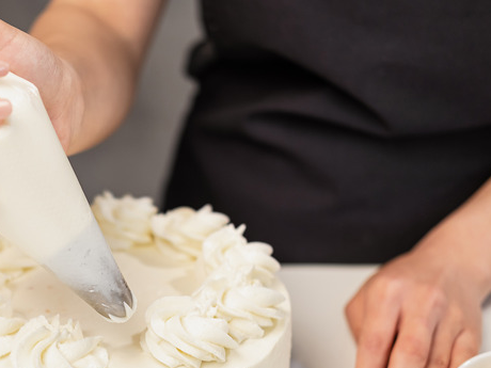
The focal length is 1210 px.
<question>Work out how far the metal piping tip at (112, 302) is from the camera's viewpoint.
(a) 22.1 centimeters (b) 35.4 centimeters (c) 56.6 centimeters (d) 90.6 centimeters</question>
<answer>c</answer>
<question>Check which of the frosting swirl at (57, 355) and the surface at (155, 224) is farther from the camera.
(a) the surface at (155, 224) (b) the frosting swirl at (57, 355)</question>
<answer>a</answer>
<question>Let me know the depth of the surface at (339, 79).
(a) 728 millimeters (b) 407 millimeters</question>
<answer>a</answer>
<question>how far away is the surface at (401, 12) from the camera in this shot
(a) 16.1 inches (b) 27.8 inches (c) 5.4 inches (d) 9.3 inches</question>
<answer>b</answer>
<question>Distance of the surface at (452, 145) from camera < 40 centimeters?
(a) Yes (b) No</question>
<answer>b</answer>
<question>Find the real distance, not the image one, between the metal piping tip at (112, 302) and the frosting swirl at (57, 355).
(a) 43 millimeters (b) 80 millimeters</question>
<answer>a</answer>
